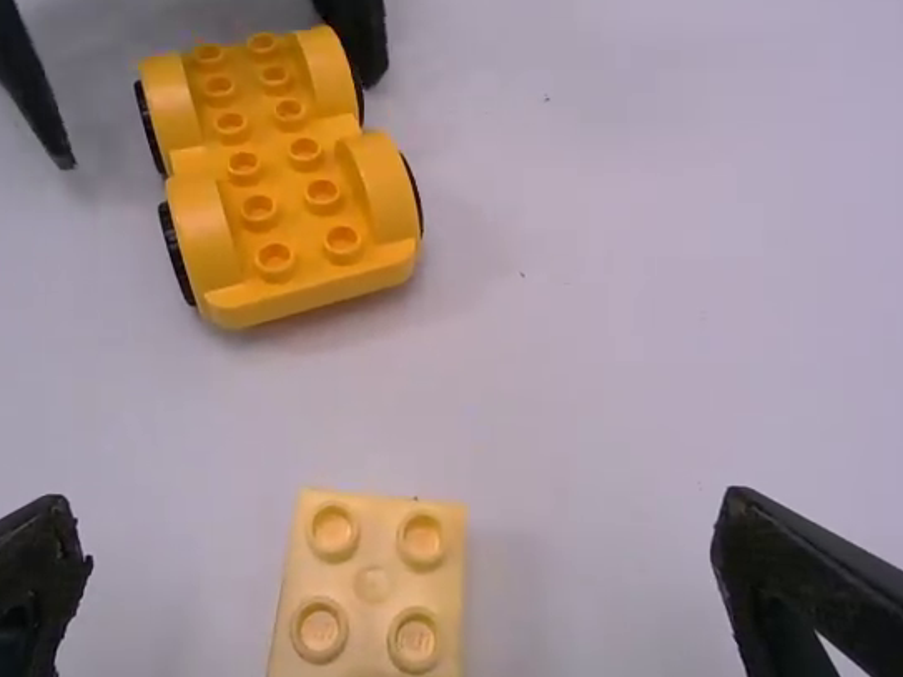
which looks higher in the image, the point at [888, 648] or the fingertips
In the image, the fingertips appear higher than the point at [888, 648].

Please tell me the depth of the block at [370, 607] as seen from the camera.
4.3 inches or so.

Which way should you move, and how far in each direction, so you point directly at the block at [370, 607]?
Shift it 0.2 inches left and 0.9 inches down.

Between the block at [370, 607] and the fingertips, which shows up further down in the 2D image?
The block at [370, 607] is further down in the 2D image.

